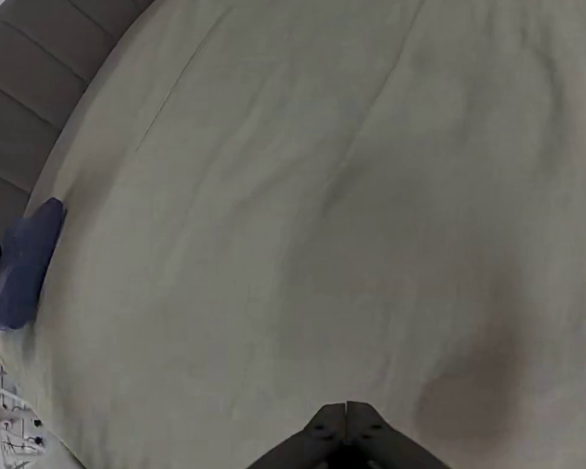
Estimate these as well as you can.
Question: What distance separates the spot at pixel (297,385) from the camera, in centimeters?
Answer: The spot at pixel (297,385) sits about 15.1cm away.

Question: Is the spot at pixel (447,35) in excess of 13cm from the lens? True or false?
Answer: True

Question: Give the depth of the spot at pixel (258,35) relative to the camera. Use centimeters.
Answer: 31.9cm or so.

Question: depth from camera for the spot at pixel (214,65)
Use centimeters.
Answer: 33.6cm, roughly.

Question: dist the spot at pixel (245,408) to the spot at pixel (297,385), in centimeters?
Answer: Roughly 3.4cm in a straight line.

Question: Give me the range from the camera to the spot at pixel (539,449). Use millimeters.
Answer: Around 88mm.

